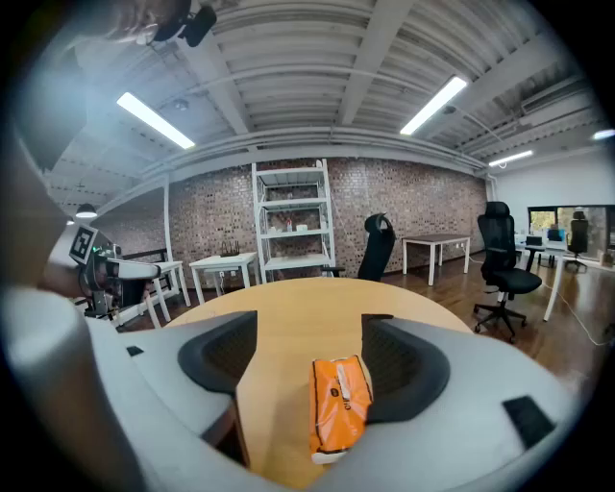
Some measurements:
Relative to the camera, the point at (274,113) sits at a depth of 70.6 inches.
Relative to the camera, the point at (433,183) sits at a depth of 100.6 inches.
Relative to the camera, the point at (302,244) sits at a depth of 98.3 inches.
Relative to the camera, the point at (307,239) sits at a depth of 98.1 inches.
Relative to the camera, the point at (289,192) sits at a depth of 94.8 inches.
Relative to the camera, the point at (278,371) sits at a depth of 10.6 inches.
